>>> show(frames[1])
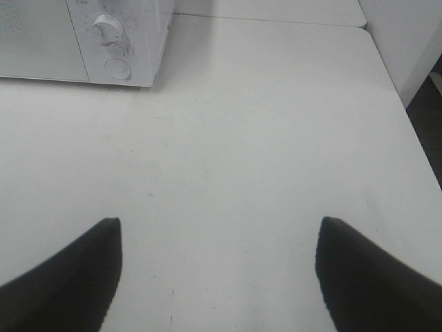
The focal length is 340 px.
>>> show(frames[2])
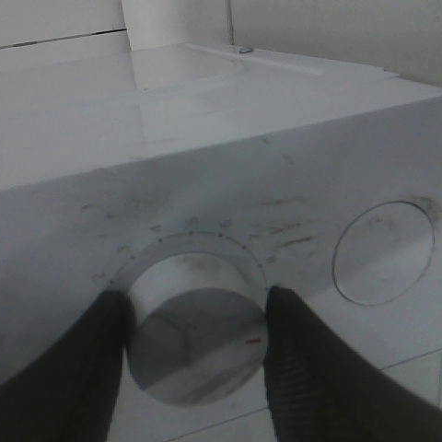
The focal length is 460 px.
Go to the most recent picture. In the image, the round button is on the right.
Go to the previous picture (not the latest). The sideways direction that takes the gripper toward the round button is left.
